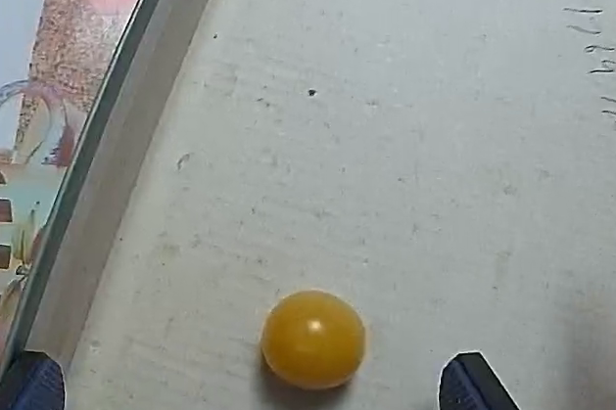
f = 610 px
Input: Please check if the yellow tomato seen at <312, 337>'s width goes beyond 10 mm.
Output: yes
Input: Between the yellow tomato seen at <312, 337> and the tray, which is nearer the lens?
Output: the yellow tomato
